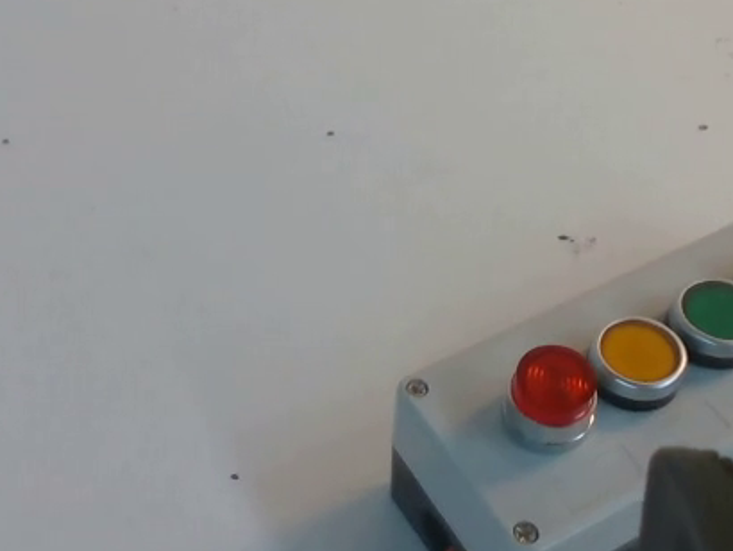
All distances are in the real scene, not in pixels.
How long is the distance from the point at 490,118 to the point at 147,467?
245 millimetres

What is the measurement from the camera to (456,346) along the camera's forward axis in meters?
0.443

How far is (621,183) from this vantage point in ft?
1.660

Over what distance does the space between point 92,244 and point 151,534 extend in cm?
15.0

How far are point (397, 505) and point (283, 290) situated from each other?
0.376 ft

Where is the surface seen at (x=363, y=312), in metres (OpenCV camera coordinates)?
(-0.001, 0.016, 0.457)

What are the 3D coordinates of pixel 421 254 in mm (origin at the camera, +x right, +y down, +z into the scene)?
(24, -9, 478)

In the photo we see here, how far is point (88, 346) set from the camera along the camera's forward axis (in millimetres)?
444

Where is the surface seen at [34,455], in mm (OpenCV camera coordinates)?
(-127, 69, 410)

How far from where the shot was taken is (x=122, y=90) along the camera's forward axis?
549 millimetres

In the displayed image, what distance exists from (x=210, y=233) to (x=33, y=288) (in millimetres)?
81

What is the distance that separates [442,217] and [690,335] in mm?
170

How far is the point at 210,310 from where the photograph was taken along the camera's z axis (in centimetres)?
45.7

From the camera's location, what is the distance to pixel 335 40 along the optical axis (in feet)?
1.888

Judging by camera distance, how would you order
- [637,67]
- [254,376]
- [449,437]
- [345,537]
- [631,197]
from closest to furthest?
[449,437] → [345,537] → [254,376] → [631,197] → [637,67]

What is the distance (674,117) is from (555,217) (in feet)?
0.302

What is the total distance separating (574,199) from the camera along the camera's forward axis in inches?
19.64

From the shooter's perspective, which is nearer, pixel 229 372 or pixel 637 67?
pixel 229 372

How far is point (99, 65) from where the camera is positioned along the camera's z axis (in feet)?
1.843

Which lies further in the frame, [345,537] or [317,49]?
[317,49]

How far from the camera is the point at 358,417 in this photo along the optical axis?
42.1 cm

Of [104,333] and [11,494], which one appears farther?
[104,333]

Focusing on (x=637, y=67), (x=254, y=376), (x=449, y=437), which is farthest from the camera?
(x=637, y=67)
